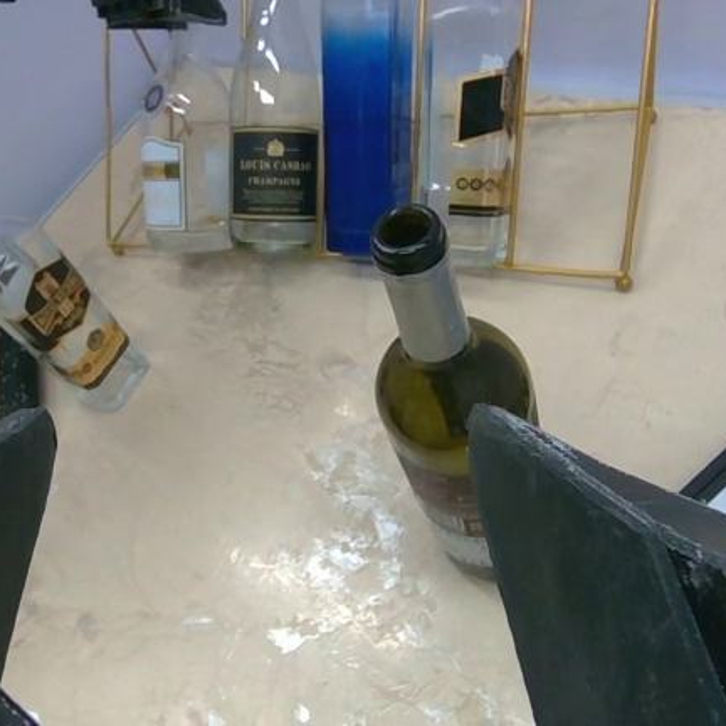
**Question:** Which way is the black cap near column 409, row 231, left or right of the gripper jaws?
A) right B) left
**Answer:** A

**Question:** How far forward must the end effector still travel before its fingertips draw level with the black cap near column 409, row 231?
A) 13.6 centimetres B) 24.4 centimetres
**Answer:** A

